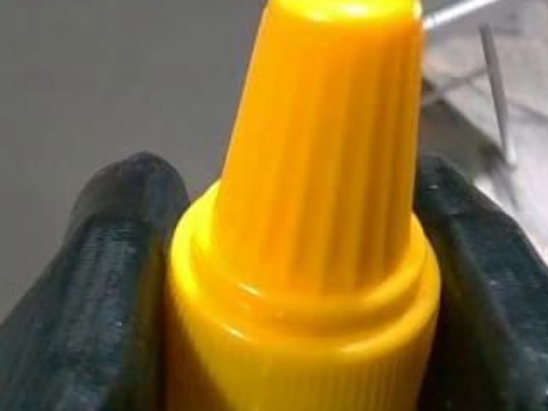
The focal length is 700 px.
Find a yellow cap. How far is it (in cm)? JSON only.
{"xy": [305, 295], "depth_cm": 6.2}
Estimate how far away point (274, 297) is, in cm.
6.3
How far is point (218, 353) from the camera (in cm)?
6.5
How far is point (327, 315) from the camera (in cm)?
6.2
